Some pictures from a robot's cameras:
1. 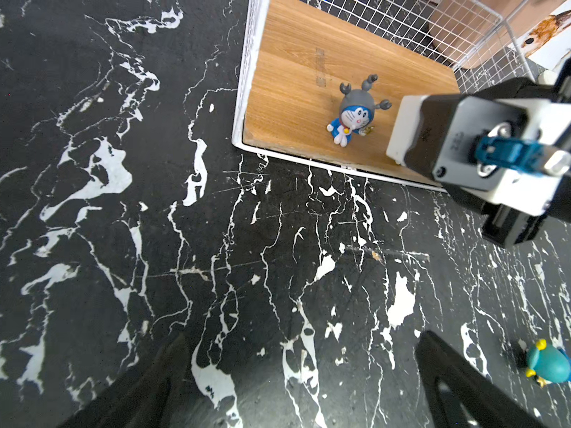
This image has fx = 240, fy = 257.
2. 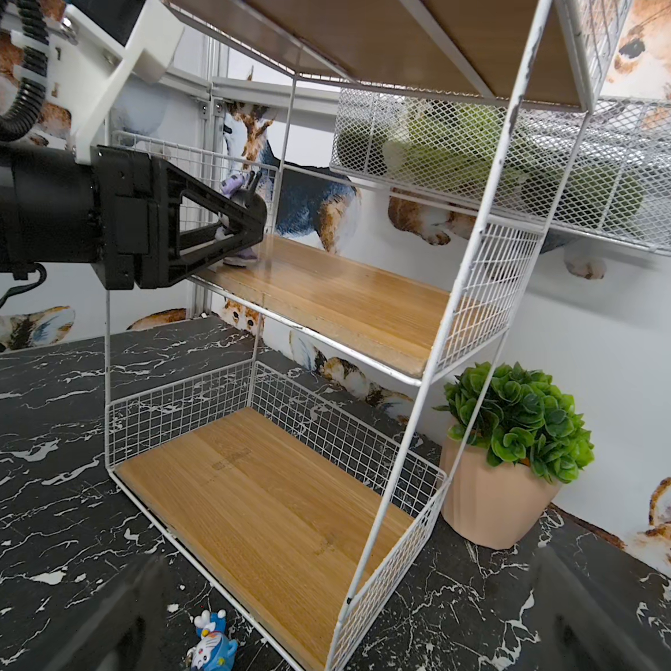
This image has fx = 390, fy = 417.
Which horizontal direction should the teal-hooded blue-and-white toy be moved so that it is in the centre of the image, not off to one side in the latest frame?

right

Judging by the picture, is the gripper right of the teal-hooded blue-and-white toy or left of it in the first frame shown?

left

